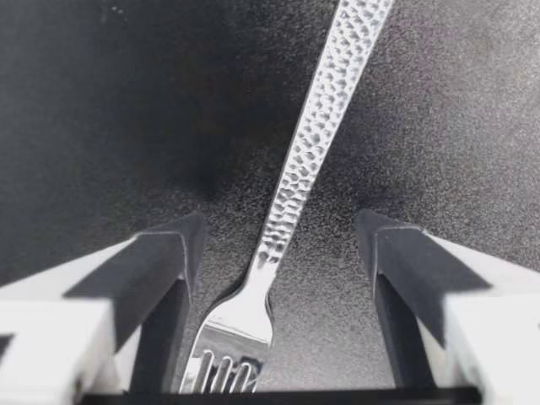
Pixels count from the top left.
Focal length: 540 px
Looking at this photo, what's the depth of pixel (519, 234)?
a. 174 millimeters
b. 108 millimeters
a
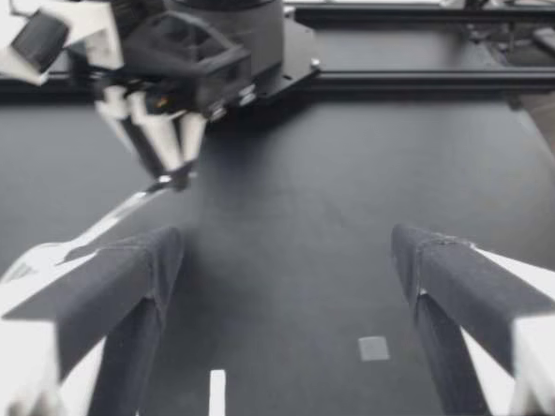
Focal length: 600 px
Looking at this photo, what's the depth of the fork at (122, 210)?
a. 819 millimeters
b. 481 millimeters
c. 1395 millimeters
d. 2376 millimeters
b
